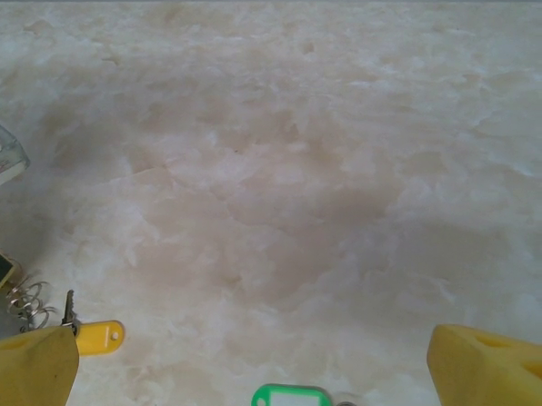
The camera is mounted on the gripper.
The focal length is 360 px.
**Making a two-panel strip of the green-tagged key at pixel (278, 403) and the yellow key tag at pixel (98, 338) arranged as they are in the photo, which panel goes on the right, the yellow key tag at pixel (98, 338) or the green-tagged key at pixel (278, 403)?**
the green-tagged key

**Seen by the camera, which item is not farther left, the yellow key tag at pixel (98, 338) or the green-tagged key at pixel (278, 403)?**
the green-tagged key

